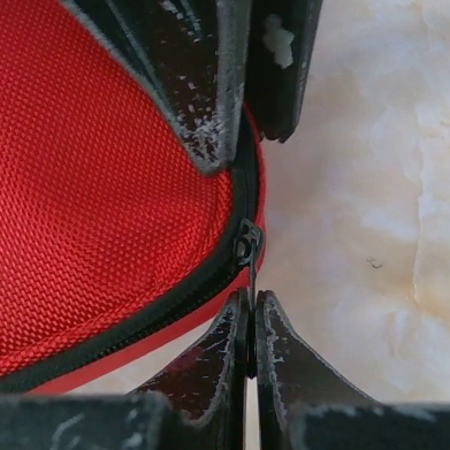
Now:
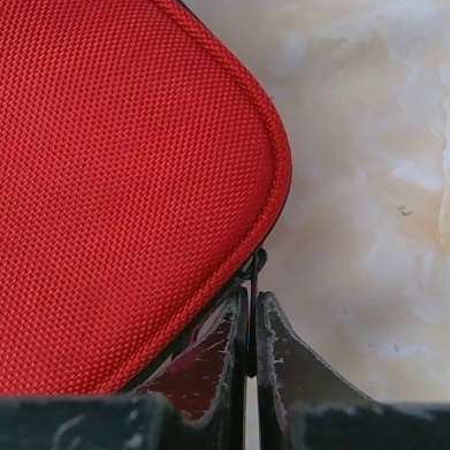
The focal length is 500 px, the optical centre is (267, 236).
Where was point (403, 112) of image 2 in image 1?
[375, 154]
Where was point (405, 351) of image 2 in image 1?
hidden
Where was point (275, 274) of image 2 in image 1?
hidden
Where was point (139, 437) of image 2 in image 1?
on the gripper
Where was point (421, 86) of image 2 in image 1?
[396, 127]
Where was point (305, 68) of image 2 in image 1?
hidden
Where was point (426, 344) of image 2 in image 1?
hidden
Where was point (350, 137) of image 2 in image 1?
[316, 181]
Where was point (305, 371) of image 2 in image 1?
on the gripper
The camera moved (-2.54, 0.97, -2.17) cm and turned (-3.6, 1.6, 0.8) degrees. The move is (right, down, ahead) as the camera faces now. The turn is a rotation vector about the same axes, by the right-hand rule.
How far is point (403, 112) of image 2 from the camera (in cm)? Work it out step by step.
In image 1: (375, 154)
Lens distortion: small
Without the rotation = (375, 154) rotated by (3.6, -1.6, -0.8) degrees = (360, 120)
Shift in x = 360 - 403 = -43 px
Pixels from centre = 360 - 267 = 93 px
Depth = (focal length * move right - pixels from centre * move ahead) / shift = (500 * (-2.54) - 93 * (-2.17)) / (-43) = (-1270 - (-201.81)) / (-43) = -1068.19 / (-43) = 24.8 cm
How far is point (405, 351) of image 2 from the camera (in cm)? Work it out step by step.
In image 1: hidden, so can't triangulate
Depth by eye: about 23.2 cm
